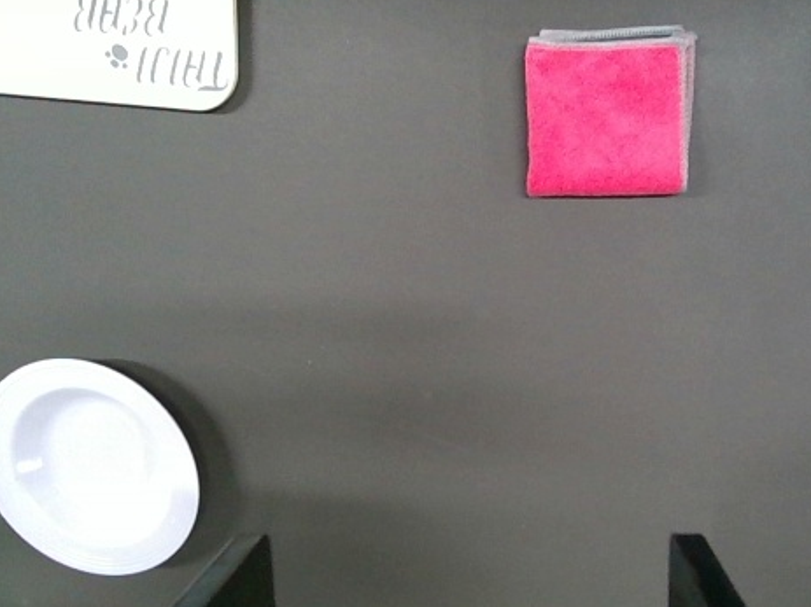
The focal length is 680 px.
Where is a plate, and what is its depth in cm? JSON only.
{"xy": [88, 467], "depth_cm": 64.4}
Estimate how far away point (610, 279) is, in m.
0.550
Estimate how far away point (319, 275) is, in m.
0.580
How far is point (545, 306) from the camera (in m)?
0.563
